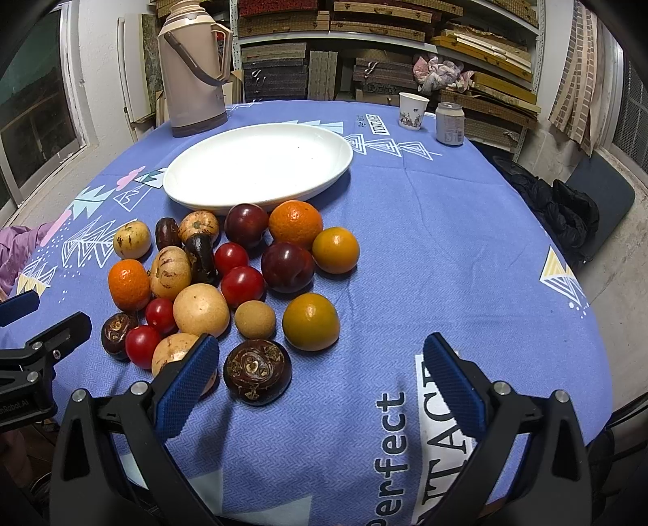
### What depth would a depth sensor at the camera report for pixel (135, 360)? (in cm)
13.2 cm

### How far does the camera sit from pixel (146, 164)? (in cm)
39.2 cm

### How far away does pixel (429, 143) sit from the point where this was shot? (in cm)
44.1 cm

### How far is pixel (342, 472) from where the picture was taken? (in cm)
10.5 cm

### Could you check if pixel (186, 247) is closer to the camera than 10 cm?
No

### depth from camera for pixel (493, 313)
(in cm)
18.0 cm

